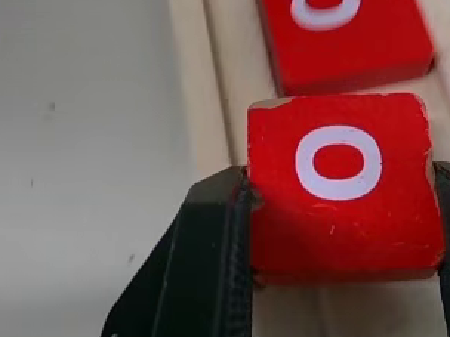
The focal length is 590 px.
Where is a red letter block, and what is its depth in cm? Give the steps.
Pixel: (339, 163)
Edge pixels: (342, 95), (348, 279)
Span in the image = √((348 - 342)² + (279 - 95)²) = 184 px
Real span ≈ 3.0 cm
Distance = focal length · real span / span in the image = 590 · 3.0 / 184 = 9.6 cm
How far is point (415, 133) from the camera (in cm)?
9.4
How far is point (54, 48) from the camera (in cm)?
12.9
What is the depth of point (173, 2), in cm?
12.8
